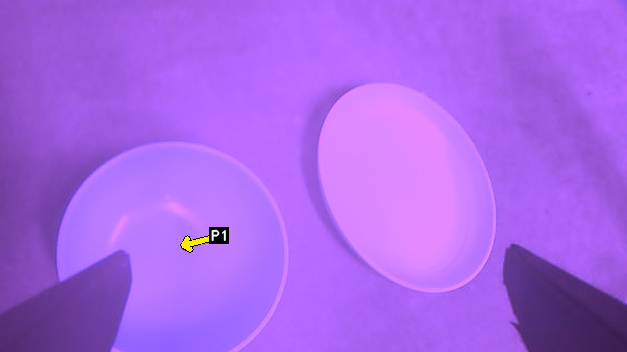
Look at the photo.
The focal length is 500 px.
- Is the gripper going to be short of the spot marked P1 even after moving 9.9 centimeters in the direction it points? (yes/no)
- Yes
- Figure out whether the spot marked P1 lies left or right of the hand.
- Left
